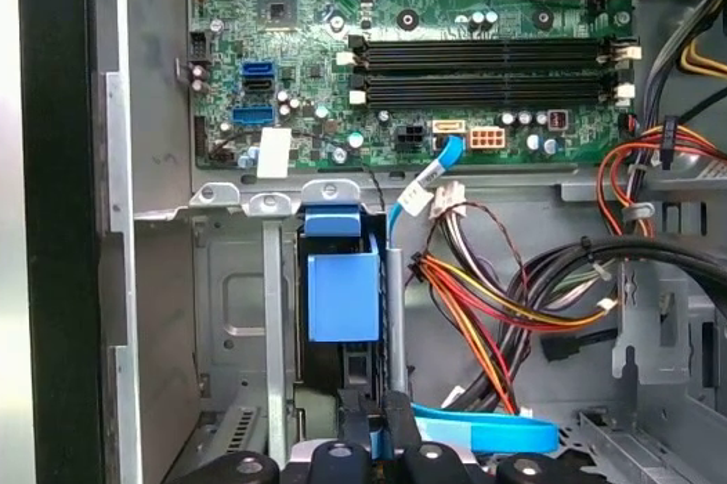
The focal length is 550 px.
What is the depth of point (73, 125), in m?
0.15
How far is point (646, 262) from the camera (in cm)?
26.3
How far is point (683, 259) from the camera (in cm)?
23.3
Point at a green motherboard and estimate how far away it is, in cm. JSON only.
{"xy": [364, 21], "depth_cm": 30.1}
